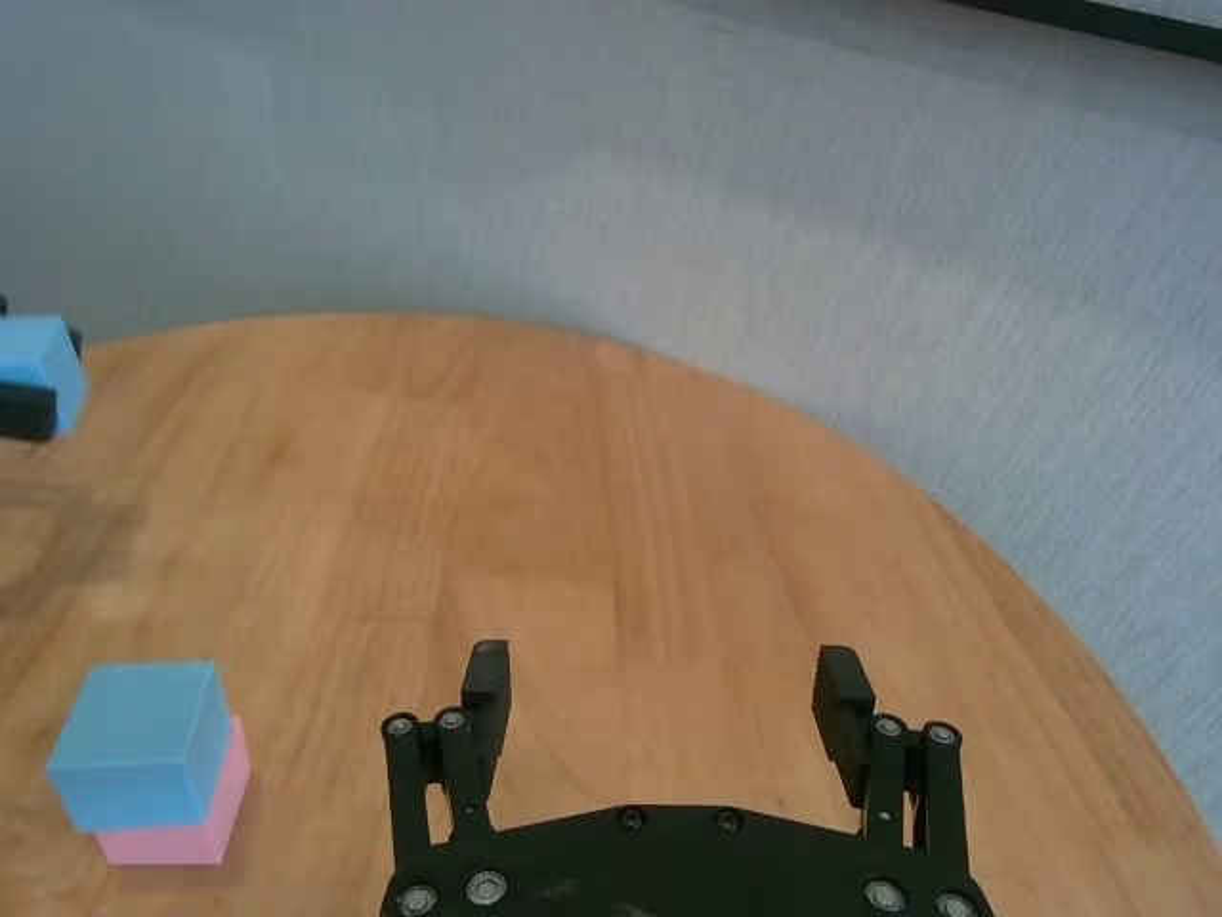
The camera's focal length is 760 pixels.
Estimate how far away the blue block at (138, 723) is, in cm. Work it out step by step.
Physical size: about 4.1 cm
Edge pixels: (138, 663), (138, 828)
Size in the image = 828 - 663 = 165 px
Distance from the camera = focal length * physical size / size in the image = 760 * 4.1 / 165 = 18.9 cm
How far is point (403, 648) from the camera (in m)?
0.292
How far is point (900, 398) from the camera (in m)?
0.474
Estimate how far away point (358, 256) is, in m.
0.608
